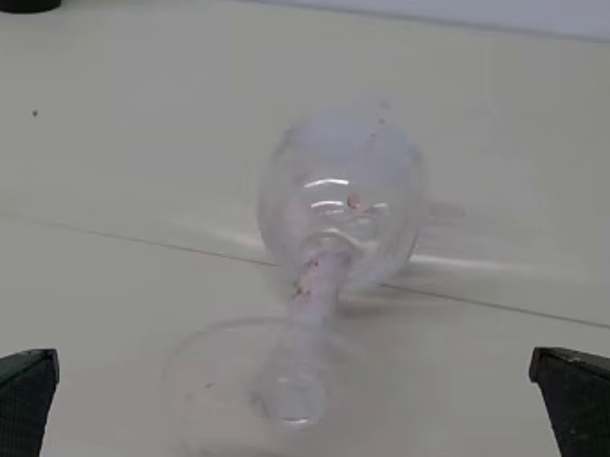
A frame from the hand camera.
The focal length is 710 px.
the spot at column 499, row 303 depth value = 31 cm
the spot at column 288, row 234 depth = 28 cm
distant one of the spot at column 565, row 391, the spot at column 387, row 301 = the spot at column 387, row 301
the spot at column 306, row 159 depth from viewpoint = 29 cm
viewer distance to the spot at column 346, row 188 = 28 cm
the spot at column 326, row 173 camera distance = 28 cm
